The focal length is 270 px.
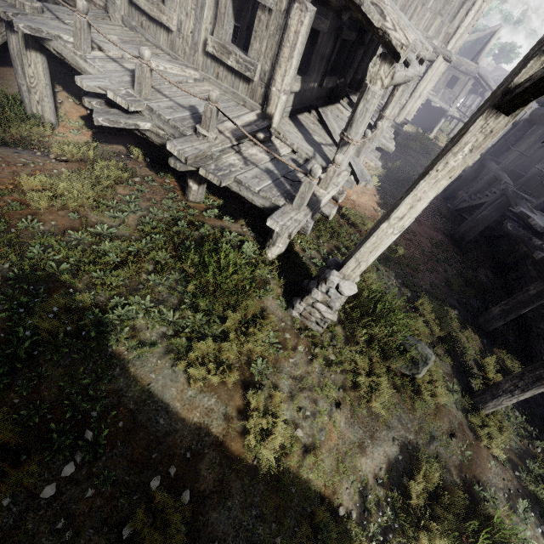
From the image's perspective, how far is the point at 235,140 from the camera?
18.1 ft

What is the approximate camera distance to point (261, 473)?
3576 mm

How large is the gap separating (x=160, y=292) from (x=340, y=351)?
337 centimetres

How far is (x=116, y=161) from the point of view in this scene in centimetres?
578

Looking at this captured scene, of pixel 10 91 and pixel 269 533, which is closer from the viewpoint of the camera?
pixel 269 533

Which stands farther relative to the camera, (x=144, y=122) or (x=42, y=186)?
(x=144, y=122)

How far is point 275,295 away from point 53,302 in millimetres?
3339

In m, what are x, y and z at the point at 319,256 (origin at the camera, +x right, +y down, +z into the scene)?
(1.12, -0.37, 6.46)

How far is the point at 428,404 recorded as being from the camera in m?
5.43

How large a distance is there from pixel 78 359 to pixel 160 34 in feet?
25.3

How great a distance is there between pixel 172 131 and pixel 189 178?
2.98 ft

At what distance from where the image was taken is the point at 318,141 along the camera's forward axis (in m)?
7.38

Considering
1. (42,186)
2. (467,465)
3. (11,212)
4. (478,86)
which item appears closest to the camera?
(11,212)

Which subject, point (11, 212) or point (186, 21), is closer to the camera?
point (11, 212)

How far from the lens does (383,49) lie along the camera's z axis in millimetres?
13680

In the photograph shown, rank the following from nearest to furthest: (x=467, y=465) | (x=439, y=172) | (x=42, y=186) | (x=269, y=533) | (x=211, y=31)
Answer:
(x=439, y=172)
(x=269, y=533)
(x=42, y=186)
(x=467, y=465)
(x=211, y=31)

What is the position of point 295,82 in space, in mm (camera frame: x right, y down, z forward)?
(575, -4655, 6695)

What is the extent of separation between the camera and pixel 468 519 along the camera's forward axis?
4.35m

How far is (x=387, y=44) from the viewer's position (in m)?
4.98

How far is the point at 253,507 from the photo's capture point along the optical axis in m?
3.43

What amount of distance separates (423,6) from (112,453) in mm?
18900

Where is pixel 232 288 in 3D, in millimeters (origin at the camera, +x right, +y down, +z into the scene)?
(-704, 295, 4848)

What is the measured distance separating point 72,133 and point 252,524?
9.30m
